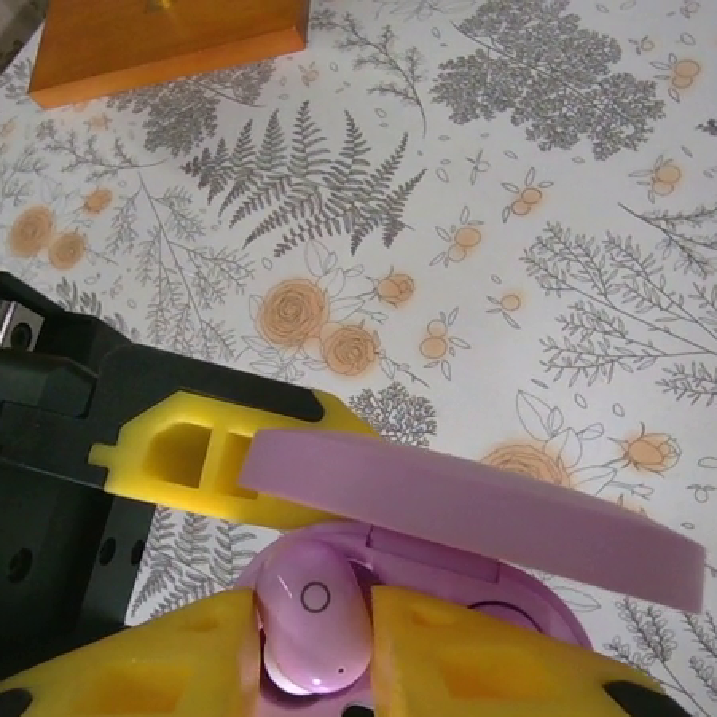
depth from camera for the earbud
Roughly is fine.
Roughly 9 centimeters
Give an estimate of the overall length of the earbud. Roughly is fine.
Roughly 2 centimeters
